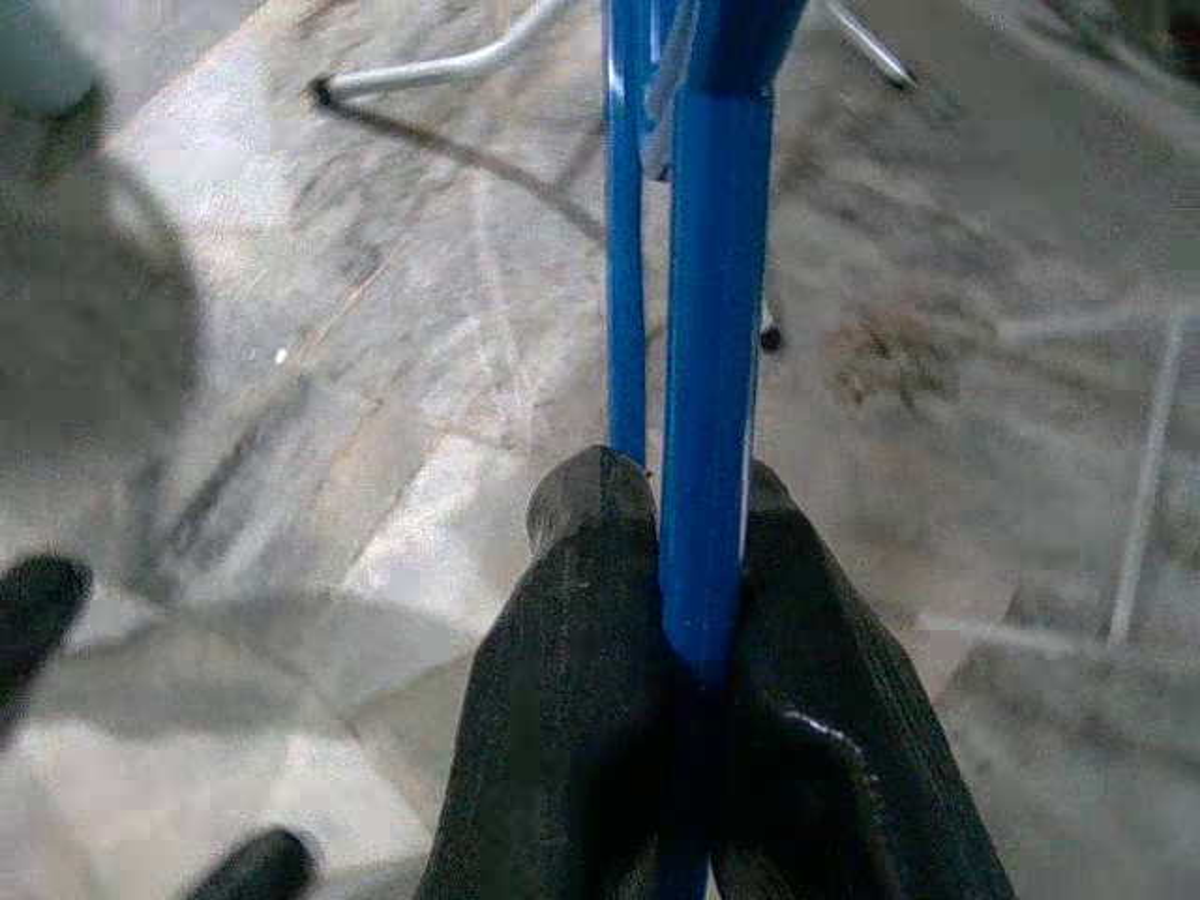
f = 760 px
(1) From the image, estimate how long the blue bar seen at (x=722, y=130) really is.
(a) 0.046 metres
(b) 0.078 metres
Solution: a
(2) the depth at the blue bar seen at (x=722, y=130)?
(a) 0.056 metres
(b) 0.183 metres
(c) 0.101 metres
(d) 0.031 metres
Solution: a
